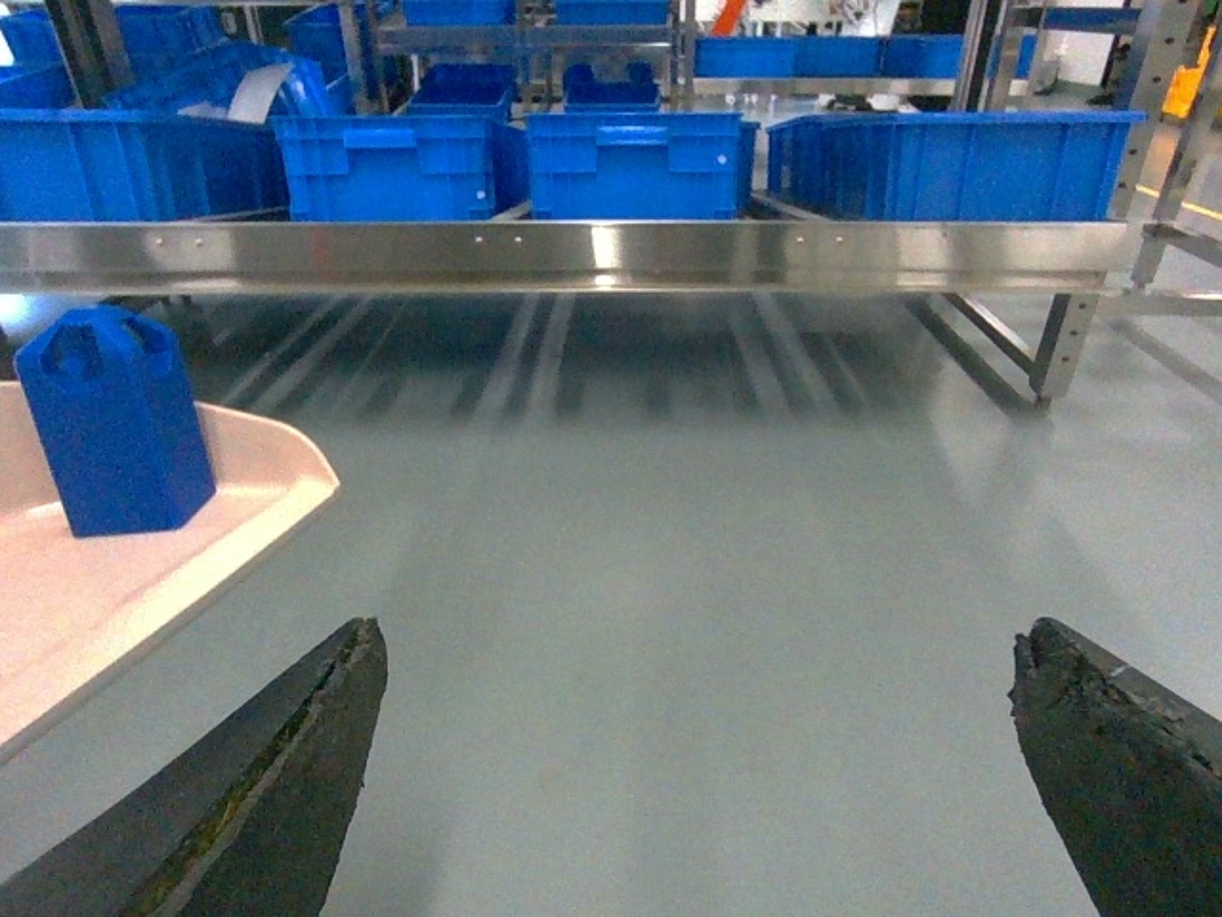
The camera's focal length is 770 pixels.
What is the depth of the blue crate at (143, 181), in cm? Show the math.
Actual size ≈ 15.0 cm
Edges: (143, 113), (143, 220)
Apparent size = 220 − 113 = 107 px
Depth = focal length × actual size / apparent size = 770 × 15.0 / 107 = 107.9 cm
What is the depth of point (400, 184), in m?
1.186
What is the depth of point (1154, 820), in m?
0.076
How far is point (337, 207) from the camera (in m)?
1.194
